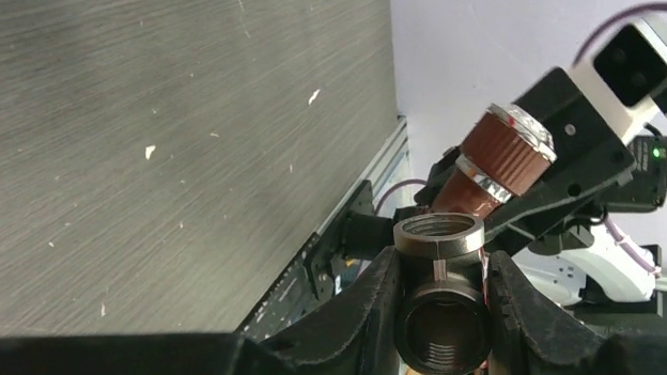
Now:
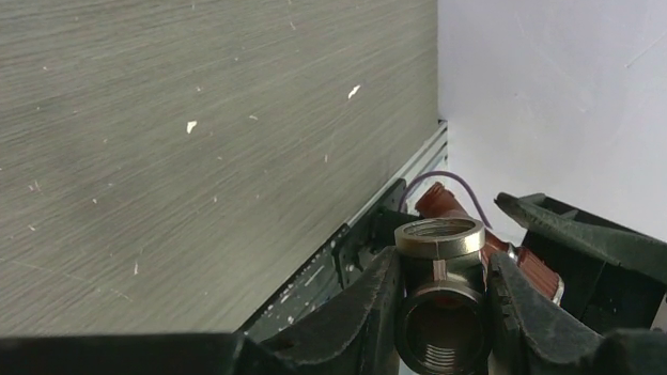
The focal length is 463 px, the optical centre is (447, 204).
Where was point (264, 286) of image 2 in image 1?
[238, 308]
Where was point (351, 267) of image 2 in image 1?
[324, 276]
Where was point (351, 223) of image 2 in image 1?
[320, 232]
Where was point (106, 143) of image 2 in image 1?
[58, 181]
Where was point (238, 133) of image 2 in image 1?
[200, 152]
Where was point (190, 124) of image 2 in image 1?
[149, 149]
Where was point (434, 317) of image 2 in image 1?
moved
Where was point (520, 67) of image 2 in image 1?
[477, 60]
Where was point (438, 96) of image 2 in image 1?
[396, 92]
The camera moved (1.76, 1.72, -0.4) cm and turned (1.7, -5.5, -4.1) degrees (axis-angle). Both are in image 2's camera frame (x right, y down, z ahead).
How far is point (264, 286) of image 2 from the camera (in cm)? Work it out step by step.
Same point in image 1: (238, 308)
Lens distortion: small
Without the rotation = (238, 308) rotated by (-1.7, 5.5, 4.1) degrees = (281, 305)
Disparity in y = 305 - 286 = 19 px
Pixels from centre = 305 - 204 = 101 px
Depth = (focal length * move down - pixels from centre * move ahead) / disparity = (463 * 1.72 - 101 * (-0.4)) / 19 = (796.36 - (-40.4)) / 19 = 836.76 / 19 = 44.0 cm
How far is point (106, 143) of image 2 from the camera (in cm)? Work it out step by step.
Same point in image 1: (58, 181)
Lens distortion: small
Without the rotation = (58, 181) rotated by (-1.7, 5.5, 4.1) degrees = (131, 172)
Disparity in y = 172 - 143 = 29 px
Pixels from centre = 172 - 204 = -32 px
Depth = (focal length * move down - pixels from centre * move ahead) / disparity = (463 * 1.72 - (-32) * (-0.4)) / 29 = (796.36 - 12.8) / 29 = 783.56 / 29 = 27.0 cm
